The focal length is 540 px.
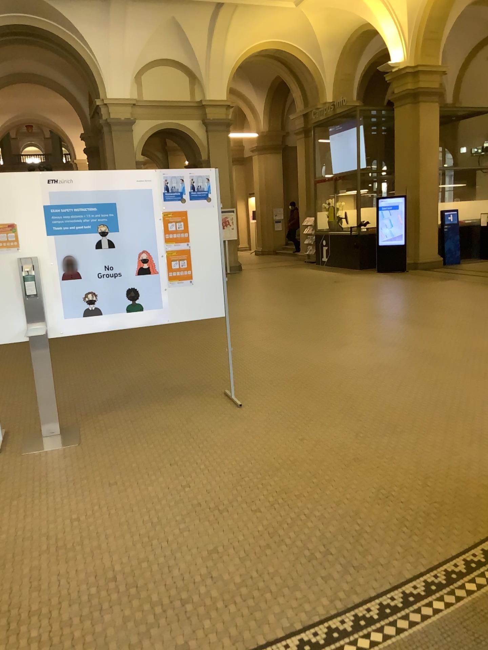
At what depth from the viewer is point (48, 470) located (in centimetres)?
346

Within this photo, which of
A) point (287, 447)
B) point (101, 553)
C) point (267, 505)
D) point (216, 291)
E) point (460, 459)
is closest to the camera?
point (101, 553)

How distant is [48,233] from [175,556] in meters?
2.46

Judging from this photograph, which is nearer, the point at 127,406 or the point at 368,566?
the point at 368,566

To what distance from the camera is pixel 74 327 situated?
3998 millimetres

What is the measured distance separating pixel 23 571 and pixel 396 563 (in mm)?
1669

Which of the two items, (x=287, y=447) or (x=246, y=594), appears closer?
(x=246, y=594)

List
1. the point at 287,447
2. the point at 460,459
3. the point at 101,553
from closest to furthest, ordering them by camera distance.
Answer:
the point at 101,553, the point at 460,459, the point at 287,447

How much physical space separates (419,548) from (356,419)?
5.18 ft

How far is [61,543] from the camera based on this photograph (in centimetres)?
264

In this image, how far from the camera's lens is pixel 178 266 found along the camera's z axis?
429 cm

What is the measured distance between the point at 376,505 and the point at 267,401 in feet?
5.64

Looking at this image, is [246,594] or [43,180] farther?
[43,180]

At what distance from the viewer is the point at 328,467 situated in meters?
3.28

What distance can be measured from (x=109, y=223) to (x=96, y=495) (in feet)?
6.49

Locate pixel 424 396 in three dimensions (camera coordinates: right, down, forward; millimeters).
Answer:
(1468, 634, 4371)

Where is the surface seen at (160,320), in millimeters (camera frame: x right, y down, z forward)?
(-650, 16, 4246)

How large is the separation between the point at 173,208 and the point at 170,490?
2.15 m

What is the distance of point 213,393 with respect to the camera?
4.68 m

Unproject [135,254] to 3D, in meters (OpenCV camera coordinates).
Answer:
(-0.83, -0.49, 4.16)

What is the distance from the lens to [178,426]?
405 cm

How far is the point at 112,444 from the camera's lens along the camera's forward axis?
12.5 ft

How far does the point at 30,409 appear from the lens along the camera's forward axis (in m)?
4.28
